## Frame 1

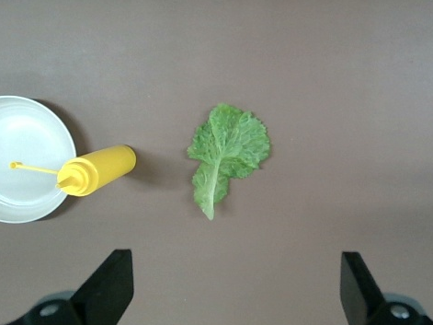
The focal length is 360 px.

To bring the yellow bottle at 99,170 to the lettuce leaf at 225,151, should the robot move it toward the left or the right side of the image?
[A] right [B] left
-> [A]
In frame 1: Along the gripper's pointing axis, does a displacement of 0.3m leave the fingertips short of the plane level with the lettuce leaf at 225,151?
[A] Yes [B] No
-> [A]
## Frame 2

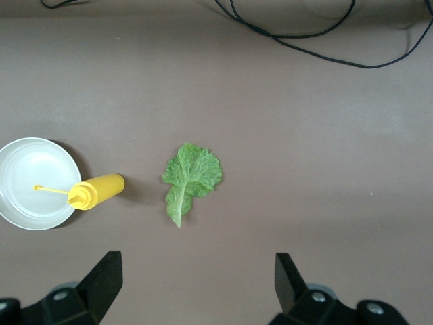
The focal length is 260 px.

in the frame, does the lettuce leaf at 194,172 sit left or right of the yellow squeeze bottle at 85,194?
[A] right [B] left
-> [A]
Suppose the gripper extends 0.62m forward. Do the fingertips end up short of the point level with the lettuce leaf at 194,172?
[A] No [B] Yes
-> [A]
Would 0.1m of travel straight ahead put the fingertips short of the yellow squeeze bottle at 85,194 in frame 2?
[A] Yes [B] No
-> [A]
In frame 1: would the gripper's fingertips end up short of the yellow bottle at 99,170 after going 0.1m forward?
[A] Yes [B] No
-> [A]
